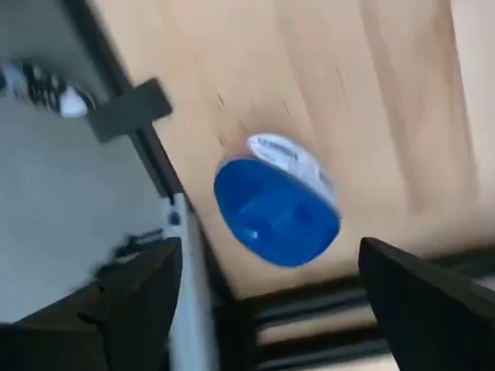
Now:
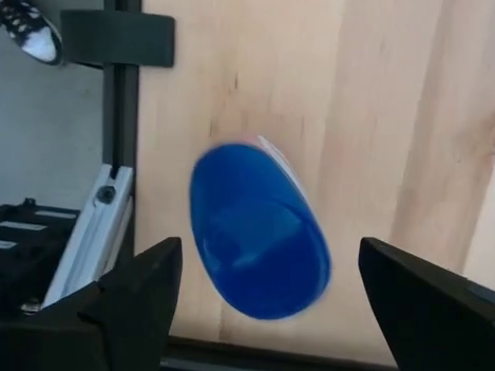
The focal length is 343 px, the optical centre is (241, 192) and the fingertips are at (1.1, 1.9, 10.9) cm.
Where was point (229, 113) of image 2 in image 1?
[227, 124]
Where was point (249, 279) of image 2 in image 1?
[278, 239]
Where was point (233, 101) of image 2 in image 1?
[226, 114]
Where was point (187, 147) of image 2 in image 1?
[210, 160]
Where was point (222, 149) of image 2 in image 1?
[228, 166]
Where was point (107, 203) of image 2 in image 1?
[177, 224]
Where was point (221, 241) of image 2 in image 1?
[248, 223]
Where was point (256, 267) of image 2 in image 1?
[280, 231]
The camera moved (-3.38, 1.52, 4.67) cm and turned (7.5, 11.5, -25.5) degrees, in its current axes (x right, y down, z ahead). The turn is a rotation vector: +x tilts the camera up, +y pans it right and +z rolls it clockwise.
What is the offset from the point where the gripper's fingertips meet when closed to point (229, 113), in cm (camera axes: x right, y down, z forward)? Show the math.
In image 1: (227, 124)
Lens distortion: small
Without the rotation = (227, 124) rotated by (-7.5, -11.5, 25.5) degrees = (181, 153)
Parallax in x = 181 - 229 = -48 px
Pixels from centre = 181 - 241 = -60 px
Depth = (focal length * move right - pixels from centre * move ahead) / parallax = (343 * (-3.38) - (-60) * 4.67) / (-48) = (-1159.34 - (-280.2)) / (-48) = -879.14 / (-48) = 18.3 cm
Right of the camera = (x - centre x) * depth / focal length = (229 - 241) * 18.3 / 343 = -0.6 cm
Down from the camera = (y - centre y) * depth / focal length = (113 - 192) * 18.3 / 343 = -4.2 cm
Offset = (right, down, depth) - fingertips = (-0.6, -4.2, 18.3) - (1.1, 1.9, 10.9) = (-1.7, -6.1, 7.4) cm
Would closing now pinch that exact spot? no
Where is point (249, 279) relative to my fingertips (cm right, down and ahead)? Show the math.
In image 1: (278, 239)
Lens distortion: small
Without the rotation = (278, 239) rotated by (-7.5, -11.5, 25.5) degrees = (176, 281)
Parallax in x = 176 - 249 = -73 px
Pixels from centre = 176 - 241 = -65 px
Depth = (focal length * move right - pixels from centre * move ahead) / parallax = (343 * (-3.38) - (-65) * 4.67) / (-73) = (-1159.34 - (-303.55)) / (-73) = -855.79 / (-73) = 11.7 cm
Right of the camera = (x - centre x) * depth / focal length = (249 - 241) * 11.7 / 343 = 0.3 cm
Down from the camera = (y - centre y) * depth / focal length = (279 - 192) * 11.7 / 343 = 3.0 cm
Offset = (right, down, depth) - fingertips = (0.3, 3.0, 11.7) - (1.1, 1.9, 10.9) = (-0.8, 1.1, 0.8) cm
Would closing now pinch that exact spot? maybe
